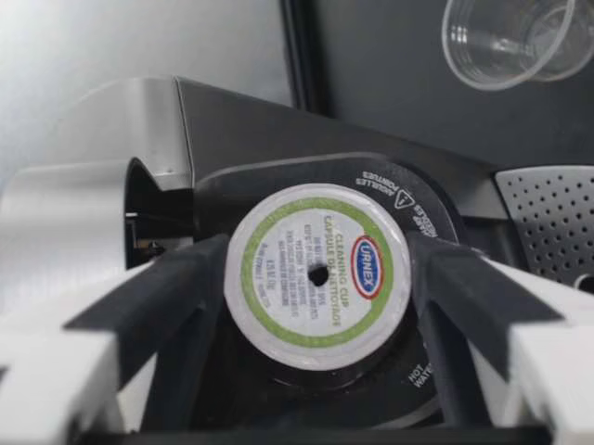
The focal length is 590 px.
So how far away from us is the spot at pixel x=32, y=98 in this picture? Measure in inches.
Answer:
26.4
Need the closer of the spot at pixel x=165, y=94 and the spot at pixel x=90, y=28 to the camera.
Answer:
spot at pixel x=165, y=94
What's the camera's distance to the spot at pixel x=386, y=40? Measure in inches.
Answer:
20.5
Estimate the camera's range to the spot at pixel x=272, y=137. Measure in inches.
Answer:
11.6
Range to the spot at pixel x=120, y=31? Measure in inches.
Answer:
28.6
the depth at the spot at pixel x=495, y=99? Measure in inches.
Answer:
17.1
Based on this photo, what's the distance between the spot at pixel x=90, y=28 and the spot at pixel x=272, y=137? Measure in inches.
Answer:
20.7
